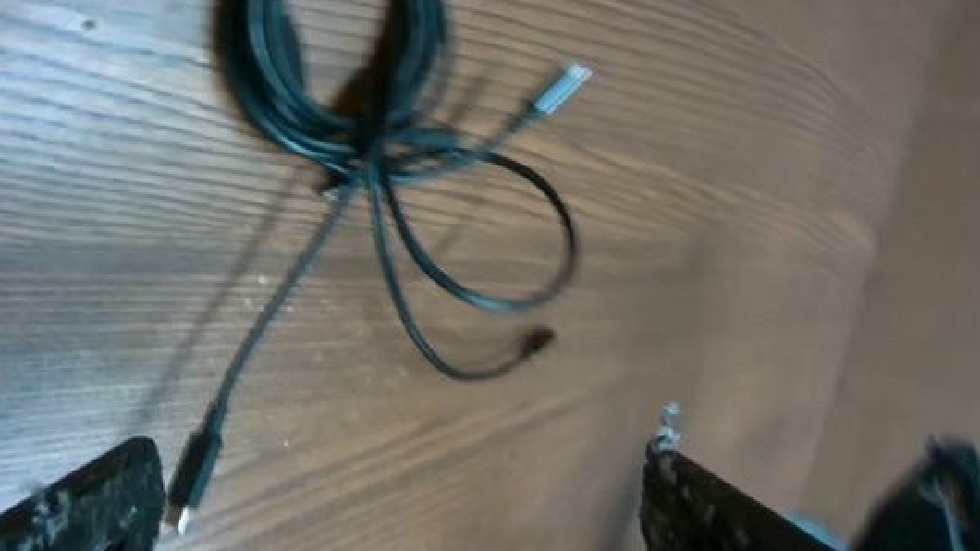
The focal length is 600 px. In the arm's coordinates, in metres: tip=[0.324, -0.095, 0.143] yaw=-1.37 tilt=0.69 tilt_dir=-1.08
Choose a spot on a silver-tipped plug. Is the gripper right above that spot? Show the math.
Silver-tipped plug: at (575, 74)
Where the gripper would land: (134, 259)
Gap right in the picture ≈ 0.243 m
Gap up in the picture ≈ 0.070 m
Picture right, in the arm's axes = (cos(yaw), sin(yaw)) = (cos(-1.37), sin(-1.37)) = (0.199, -0.980)
Picture up, in the arm's axes = (-sin(yaw), cos(yaw)) = (0.980, 0.199)
Move = gap right × picture right + gap up × picture up = 0.243 × (0.199, -0.980) + 0.070 × (0.980, 0.199) = (0.117, -0.224) m
Target = tip + move = (0.324, -0.095) + (0.117, -0.224) = (0.441, -0.319) m
Length of the move = √(0.117² + (-0.224)²) = 0.253 m
Lined up (within 0.02 m)? 0.253 ≥ 0.02, so no
